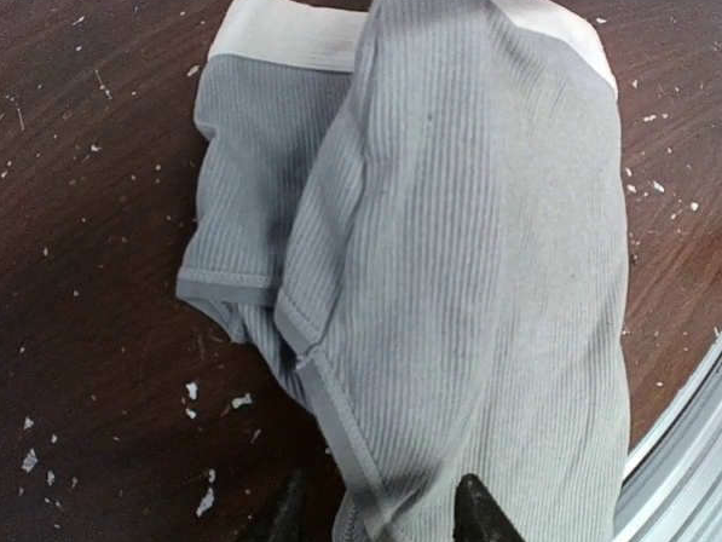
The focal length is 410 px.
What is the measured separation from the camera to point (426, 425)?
3.52 inches

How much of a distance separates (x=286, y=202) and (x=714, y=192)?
0.775 feet

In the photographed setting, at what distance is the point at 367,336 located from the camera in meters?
0.091

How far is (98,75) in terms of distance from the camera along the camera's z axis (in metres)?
0.123

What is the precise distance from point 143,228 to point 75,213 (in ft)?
0.091

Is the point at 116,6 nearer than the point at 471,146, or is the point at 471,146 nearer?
the point at 471,146

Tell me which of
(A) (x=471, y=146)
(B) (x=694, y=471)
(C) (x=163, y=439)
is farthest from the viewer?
(B) (x=694, y=471)

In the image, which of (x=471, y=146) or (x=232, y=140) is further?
(x=232, y=140)

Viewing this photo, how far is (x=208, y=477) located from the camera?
4.37 inches

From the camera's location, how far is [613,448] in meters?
0.120

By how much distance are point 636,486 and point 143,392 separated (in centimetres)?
21.2

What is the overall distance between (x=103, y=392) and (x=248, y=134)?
0.094 metres

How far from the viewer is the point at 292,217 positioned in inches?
4.59

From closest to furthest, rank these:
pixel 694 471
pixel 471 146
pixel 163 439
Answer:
pixel 471 146, pixel 163 439, pixel 694 471

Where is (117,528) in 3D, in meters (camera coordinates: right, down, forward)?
(-0.083, 0.085, 0.102)

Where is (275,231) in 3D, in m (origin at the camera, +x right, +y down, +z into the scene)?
(-0.024, -0.011, 0.112)

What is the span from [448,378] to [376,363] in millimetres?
17

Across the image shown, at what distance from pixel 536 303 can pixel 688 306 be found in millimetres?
112

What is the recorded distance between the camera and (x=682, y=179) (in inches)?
6.59

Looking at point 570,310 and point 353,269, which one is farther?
point 570,310

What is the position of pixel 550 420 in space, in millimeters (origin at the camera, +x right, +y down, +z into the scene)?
(63, 49, 119)

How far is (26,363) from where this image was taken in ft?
0.343

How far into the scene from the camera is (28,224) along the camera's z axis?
0.111 meters
